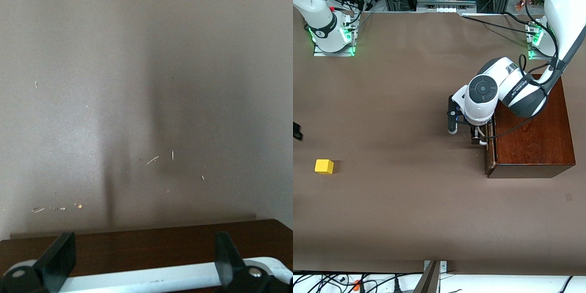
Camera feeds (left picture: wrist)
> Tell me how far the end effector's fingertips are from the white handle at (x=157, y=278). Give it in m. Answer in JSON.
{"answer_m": 0.027}
